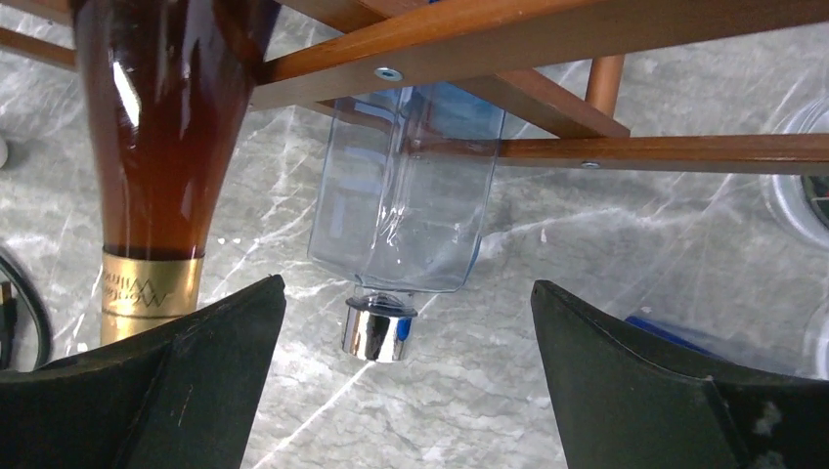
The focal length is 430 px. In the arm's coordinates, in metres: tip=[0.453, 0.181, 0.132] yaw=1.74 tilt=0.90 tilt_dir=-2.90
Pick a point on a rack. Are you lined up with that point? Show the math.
Rack: at (433, 43)
Going straight down, the gripper lands at: (415, 278)
Gap right in the image ≈ 0.013 m
Gap up in the image ≈ 0.059 m
Image right, in the arm's axes = (cos(yaw), sin(yaw)) = (cos(1.74), sin(1.74)) = (-0.168, 0.986)
Image up, in the arm's axes = (-sin(yaw), cos(yaw)) = (-0.986, -0.168)
Move = gap right × image right + gap up × image up = 0.013 × (-0.168, 0.986) + 0.059 × (-0.986, -0.168) = (-0.060, 0.003) m
Goal = tip + move = (0.453, 0.181) + (-0.060, 0.003) = (0.393, 0.184) m
Length of the move = √((-0.060)² + 0.003²) = 0.060 m
Lined up (within 0.02 m)? 0.060 ≥ 0.02, so no
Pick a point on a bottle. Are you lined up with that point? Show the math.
Bottle: at (171, 54)
Going straight down, the gripper lands at: (415, 278)
Gap right in the image ≈ -0.066 m
Gap up in the image ≈ 0.071 m
Image right, in the arm's axes = (cos(yaw), sin(yaw)) = (cos(1.74), sin(1.74)) = (-0.168, 0.986)
Image up, in the arm's axes = (-sin(yaw), cos(yaw)) = (-0.986, -0.168)
Move = gap right × image right + gap up × image up = -0.066 × (-0.168, 0.986) + 0.071 × (-0.986, -0.168) = (-0.059, -0.077) m
Goal = tip + move = (0.453, 0.181) + (-0.059, -0.077) = (0.394, 0.104) m
Length of the move = √((-0.059)² + (-0.077)²) = 0.097 m
Lined up (within 0.02 m)? 0.097 ≥ 0.02, so no
